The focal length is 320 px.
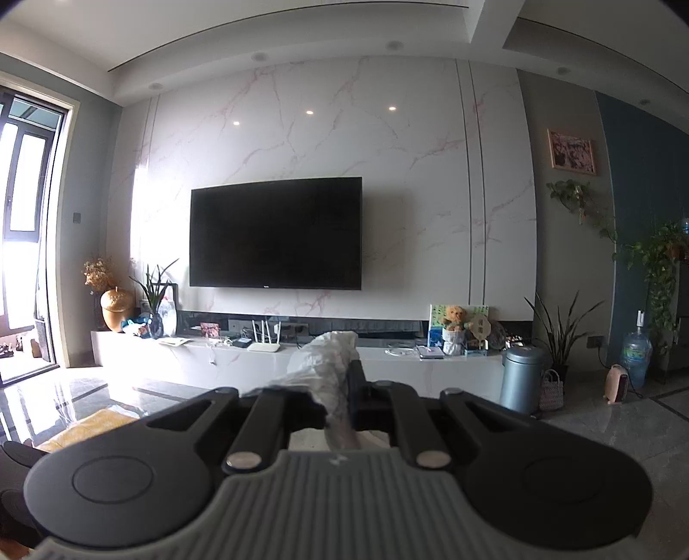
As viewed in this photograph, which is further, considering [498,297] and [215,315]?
[215,315]

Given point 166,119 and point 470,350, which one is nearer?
point 470,350

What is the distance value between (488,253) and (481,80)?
1261 millimetres

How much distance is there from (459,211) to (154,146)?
234.8cm

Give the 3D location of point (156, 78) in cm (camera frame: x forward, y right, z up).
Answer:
(181.6, -145.7, 166.3)

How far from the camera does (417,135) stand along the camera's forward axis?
1866 millimetres

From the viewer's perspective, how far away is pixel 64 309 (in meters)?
1.883

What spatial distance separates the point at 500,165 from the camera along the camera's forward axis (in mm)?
1818

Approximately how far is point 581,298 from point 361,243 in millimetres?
1641

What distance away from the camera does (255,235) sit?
193.5 cm

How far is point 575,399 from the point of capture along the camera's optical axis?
156.7 centimetres

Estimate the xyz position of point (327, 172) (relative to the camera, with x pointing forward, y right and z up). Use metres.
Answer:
(1.953, -0.082, 0.745)

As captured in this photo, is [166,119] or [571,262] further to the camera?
[166,119]

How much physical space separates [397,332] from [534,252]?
3.507 ft

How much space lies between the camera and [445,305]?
1.940 m

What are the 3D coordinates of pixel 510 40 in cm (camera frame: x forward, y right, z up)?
(148.9, 117.9, 172.7)

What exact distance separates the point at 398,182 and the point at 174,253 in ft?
5.383

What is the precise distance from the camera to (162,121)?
6.805ft

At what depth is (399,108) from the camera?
1.861m

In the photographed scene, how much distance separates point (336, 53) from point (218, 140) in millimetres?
1047

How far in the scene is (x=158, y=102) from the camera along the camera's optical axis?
2.067 m
